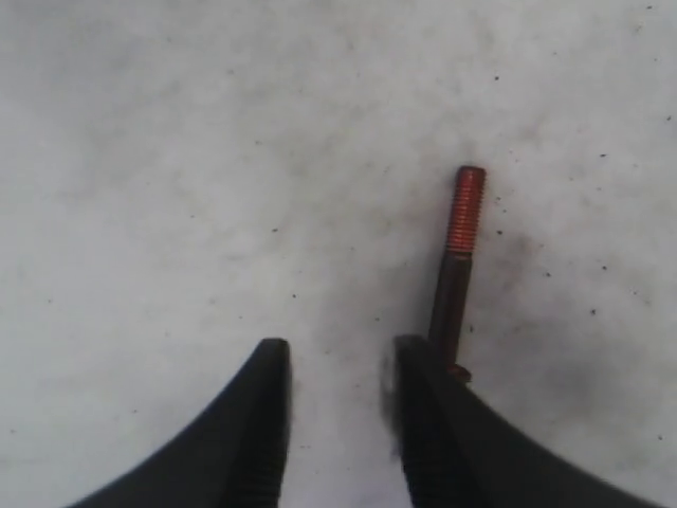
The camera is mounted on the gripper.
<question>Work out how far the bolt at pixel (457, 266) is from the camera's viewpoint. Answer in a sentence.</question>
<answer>It's 16.4 cm away.</answer>
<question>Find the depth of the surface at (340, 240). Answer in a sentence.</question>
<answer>It's roughly 16.8 cm from the lens.</answer>
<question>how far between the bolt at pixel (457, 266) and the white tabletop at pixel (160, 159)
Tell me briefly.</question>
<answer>9.8 cm or so.</answer>
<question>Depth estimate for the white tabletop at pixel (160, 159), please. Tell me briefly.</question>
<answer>Close to 16.0 cm.</answer>
